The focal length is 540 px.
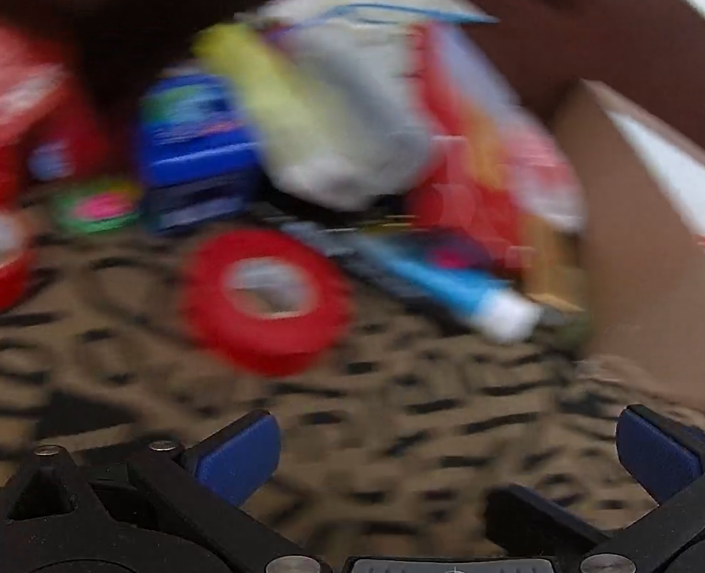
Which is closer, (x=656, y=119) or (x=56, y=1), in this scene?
(x=56, y=1)

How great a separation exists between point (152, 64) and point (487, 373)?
222 millimetres

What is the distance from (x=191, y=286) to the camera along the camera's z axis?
0.783ft

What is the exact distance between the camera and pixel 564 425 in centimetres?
27.2

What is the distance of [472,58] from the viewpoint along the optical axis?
30.9 cm

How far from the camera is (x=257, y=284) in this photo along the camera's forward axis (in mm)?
245

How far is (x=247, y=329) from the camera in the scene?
0.714 ft

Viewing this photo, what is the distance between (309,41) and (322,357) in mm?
192

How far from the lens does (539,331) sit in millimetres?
325

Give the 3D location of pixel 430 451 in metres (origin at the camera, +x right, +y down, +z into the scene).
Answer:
(0.033, 0.074, 0.231)

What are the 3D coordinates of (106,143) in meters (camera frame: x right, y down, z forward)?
(-0.106, -0.058, 0.203)

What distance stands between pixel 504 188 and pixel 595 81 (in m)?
0.220

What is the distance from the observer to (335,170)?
9.50 inches

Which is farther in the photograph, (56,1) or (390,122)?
(390,122)

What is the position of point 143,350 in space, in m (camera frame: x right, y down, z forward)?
(-0.086, 0.026, 0.206)

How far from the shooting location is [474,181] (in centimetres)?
27.7

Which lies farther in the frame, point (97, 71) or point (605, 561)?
point (97, 71)

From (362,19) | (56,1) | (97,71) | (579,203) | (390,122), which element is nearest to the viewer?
(56,1)

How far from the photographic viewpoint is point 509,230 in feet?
0.994

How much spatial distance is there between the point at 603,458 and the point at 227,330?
210 mm

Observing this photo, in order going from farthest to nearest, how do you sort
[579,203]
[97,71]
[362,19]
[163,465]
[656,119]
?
[656,119] > [579,203] > [362,19] > [97,71] > [163,465]

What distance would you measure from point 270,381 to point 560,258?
0.209 meters

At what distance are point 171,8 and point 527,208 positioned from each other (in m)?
0.260
